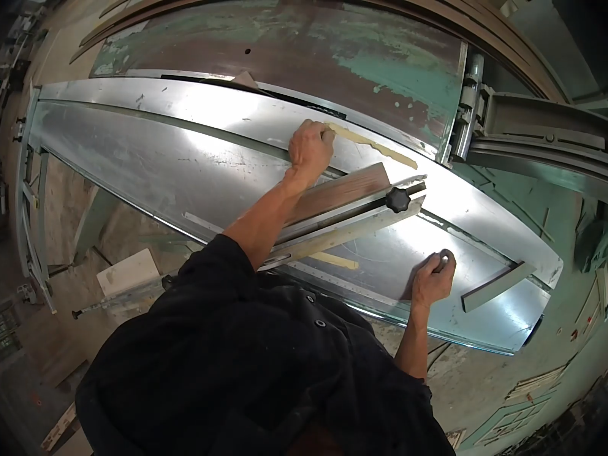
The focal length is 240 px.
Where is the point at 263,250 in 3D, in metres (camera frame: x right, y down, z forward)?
(-0.067, 0.037, 0.389)

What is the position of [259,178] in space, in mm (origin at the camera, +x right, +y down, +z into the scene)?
(-100, -112, 521)

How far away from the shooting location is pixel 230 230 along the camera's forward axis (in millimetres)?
360

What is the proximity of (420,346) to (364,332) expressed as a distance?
0.643 ft

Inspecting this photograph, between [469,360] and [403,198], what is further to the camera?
[469,360]

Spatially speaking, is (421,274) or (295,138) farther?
(421,274)

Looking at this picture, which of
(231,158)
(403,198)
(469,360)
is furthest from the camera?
(469,360)

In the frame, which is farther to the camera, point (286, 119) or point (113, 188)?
point (113, 188)

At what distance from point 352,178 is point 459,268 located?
0.371 m

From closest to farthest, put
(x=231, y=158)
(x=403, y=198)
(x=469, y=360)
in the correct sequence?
(x=403, y=198)
(x=231, y=158)
(x=469, y=360)

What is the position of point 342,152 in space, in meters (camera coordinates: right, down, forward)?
(0.084, -0.164, 0.485)

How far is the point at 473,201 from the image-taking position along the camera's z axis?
46.6 cm

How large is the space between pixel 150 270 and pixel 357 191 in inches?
24.95

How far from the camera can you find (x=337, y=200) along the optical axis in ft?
1.618

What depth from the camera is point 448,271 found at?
0.445m

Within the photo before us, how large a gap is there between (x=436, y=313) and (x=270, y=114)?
663mm

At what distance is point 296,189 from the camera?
0.414m

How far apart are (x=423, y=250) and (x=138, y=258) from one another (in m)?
0.830

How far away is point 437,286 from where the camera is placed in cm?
45.5

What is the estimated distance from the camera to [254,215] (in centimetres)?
38.1

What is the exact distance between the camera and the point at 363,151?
48.1 cm

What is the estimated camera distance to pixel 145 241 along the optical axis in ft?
5.297

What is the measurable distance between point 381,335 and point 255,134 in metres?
1.539
